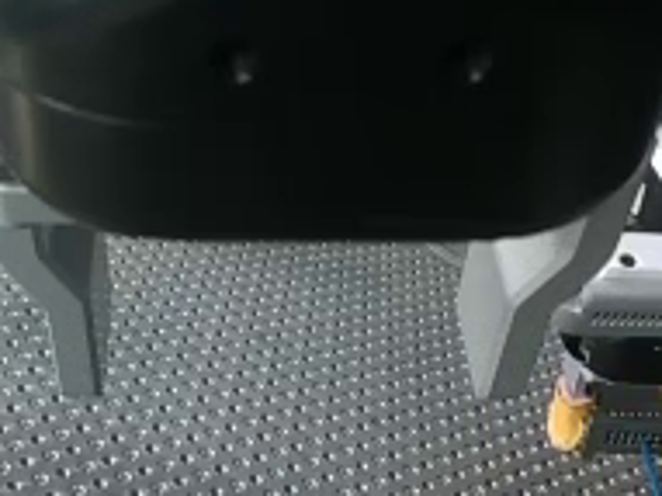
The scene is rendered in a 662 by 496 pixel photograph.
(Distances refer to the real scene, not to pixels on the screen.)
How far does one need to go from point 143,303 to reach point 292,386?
11.8 cm

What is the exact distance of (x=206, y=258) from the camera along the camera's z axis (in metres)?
0.782

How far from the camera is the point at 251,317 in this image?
72.7 centimetres

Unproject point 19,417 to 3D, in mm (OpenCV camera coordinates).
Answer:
(-169, 92, 555)

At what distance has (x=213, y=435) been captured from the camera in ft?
1.953

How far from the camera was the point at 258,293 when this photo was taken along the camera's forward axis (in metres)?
0.761

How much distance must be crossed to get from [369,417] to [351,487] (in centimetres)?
7.4

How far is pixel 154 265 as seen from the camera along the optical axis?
29.44 inches

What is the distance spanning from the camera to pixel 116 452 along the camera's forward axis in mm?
555

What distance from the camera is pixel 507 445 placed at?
0.683 m

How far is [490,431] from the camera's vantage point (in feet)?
2.268

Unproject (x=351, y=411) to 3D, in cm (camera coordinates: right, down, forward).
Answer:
(1.3, 10.2, 66.1)

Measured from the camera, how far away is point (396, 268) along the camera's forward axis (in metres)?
0.865

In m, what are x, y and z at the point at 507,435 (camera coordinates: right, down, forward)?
(0.114, 0.121, 0.692)
